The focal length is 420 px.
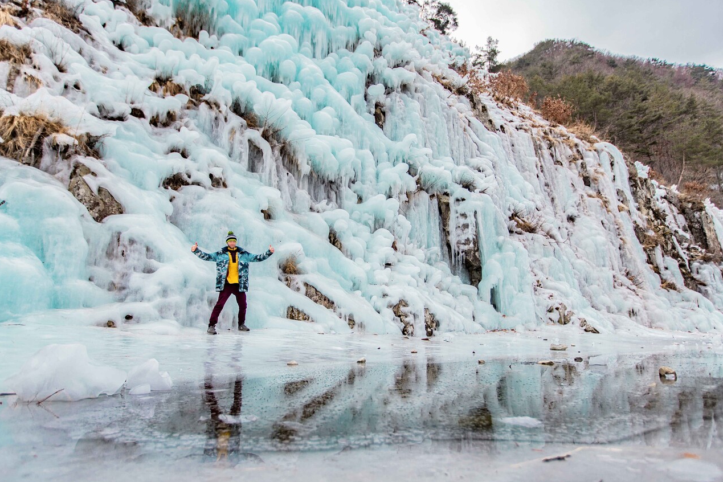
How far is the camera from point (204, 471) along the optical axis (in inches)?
38.8

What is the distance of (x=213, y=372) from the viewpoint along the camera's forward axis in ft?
7.67

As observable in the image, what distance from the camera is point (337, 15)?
8.49 metres

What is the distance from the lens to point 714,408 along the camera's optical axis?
168 cm

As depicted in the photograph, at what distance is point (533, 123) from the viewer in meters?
13.8

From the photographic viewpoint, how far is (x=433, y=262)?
772 cm

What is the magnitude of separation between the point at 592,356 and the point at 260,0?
24.7 ft

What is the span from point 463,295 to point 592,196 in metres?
7.87

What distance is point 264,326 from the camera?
4.68 m

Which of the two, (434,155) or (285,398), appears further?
(434,155)

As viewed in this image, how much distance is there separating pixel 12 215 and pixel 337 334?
320cm

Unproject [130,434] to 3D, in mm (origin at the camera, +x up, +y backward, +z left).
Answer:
(-571, -1249, 683)

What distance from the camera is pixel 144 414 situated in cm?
148

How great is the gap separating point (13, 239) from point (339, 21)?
7.12m

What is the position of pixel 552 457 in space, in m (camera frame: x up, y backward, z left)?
(-0.57, -1.11, -0.50)

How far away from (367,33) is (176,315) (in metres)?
6.88

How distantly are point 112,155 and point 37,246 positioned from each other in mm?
1584

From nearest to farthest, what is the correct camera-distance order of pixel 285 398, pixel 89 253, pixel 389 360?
pixel 285 398 < pixel 389 360 < pixel 89 253

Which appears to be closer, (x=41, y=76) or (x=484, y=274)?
(x=41, y=76)

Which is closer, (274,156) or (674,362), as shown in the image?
(674,362)

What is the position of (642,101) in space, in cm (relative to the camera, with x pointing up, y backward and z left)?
(774, -2329, -1553)

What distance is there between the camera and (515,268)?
775 centimetres

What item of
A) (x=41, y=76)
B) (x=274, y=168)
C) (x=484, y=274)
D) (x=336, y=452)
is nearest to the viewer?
(x=336, y=452)
